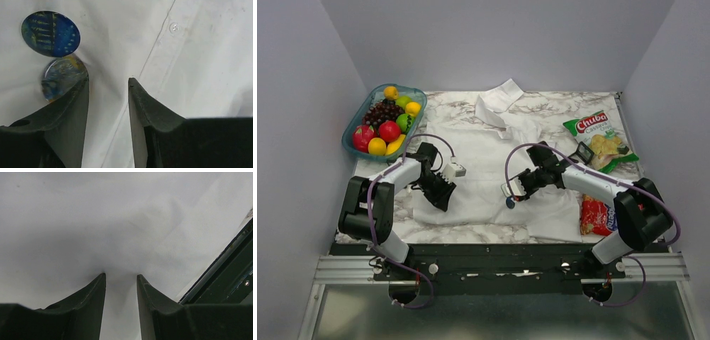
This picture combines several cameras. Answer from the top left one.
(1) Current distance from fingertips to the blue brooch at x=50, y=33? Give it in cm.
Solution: 6.4 cm.
